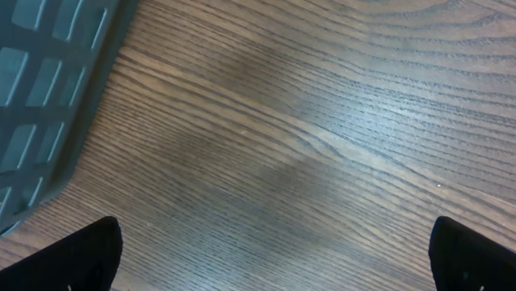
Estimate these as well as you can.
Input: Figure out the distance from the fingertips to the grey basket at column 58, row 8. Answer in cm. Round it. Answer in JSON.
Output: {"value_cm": 14}
